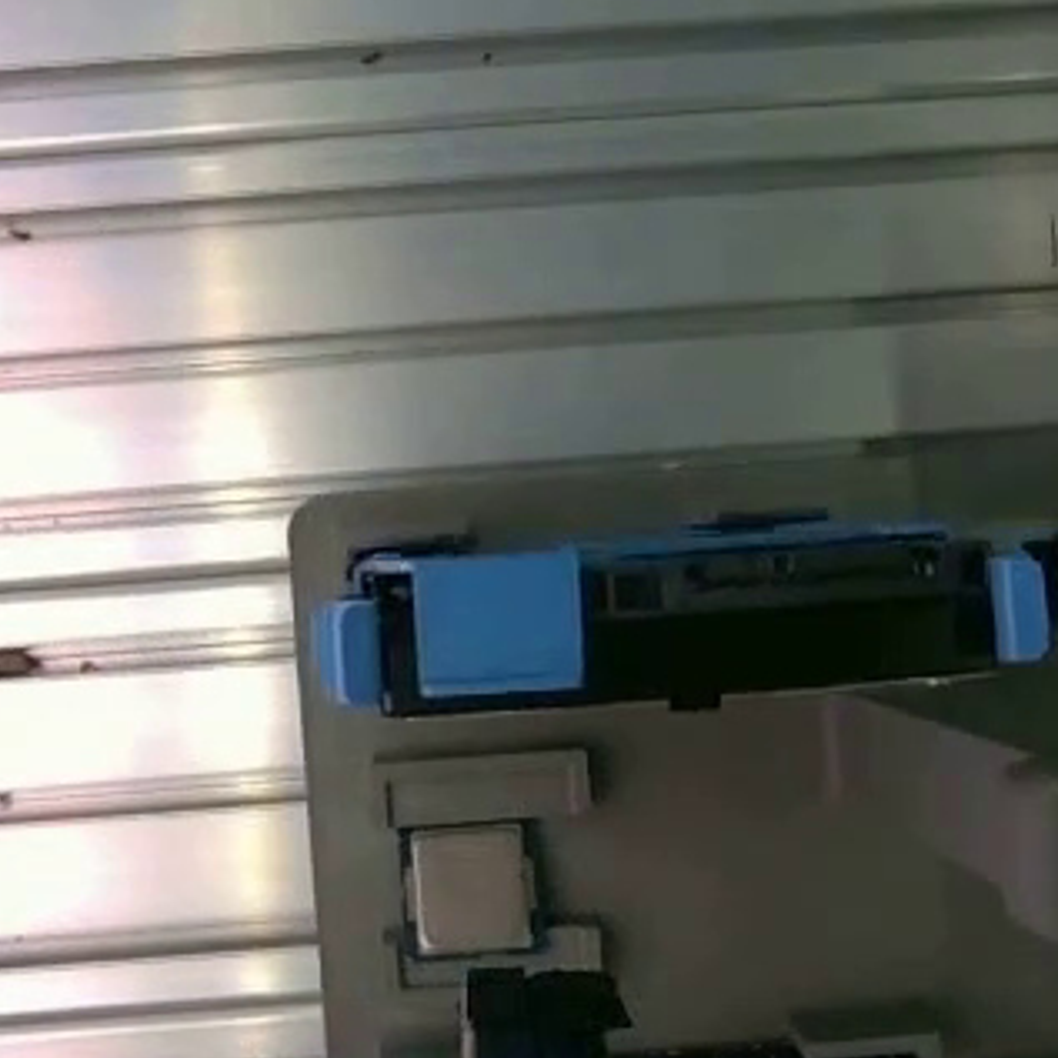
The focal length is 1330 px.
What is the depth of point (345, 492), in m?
0.366
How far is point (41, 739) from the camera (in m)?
0.365
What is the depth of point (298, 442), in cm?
36.8
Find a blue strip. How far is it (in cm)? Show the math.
Position in the image: (1012, 572)
Edges: (1013, 551), (1025, 661)
Span in the image = √((1025 − 1013)² + (661 − 551)²) = 111 px
Physical span ≈ 1.7 cm
Distance = focal length × physical span / span in the image = 1330 × 1.7 / 111 = 20.4 cm
